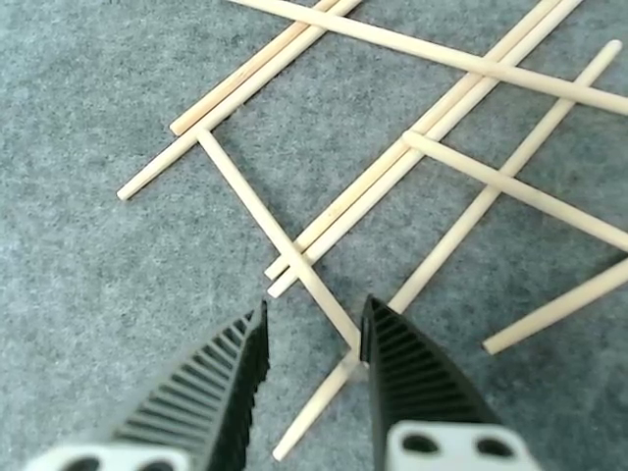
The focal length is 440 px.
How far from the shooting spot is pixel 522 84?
169 mm

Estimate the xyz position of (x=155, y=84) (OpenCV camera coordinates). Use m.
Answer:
(-0.068, -0.066, 0.193)

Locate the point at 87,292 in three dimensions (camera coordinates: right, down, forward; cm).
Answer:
(-8.8, 2.2, 17.5)

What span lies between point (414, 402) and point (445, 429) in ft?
0.039

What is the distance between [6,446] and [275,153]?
0.494ft

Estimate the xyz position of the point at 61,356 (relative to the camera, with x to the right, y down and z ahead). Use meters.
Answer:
(-0.096, 0.046, 0.170)

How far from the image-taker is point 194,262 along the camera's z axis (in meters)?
0.172

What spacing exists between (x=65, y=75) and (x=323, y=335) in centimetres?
16.3

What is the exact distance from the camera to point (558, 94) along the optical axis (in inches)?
6.53

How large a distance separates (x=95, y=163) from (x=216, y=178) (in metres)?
0.054

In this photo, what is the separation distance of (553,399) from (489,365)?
0.022m

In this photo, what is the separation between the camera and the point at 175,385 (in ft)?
0.308

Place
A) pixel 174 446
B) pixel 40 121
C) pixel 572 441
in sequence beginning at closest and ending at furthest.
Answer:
1. pixel 174 446
2. pixel 572 441
3. pixel 40 121

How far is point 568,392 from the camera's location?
144mm

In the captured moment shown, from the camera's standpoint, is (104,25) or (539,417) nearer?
(539,417)

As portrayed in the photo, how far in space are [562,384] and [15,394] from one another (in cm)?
19.7

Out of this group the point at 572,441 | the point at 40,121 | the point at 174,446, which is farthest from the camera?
the point at 40,121

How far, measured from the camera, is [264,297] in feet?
0.541

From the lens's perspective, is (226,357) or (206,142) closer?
(226,357)

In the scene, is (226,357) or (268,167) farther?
(268,167)

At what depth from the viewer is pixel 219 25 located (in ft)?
0.641

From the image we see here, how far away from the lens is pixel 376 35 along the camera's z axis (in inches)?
7.14

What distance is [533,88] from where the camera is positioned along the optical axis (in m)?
0.169
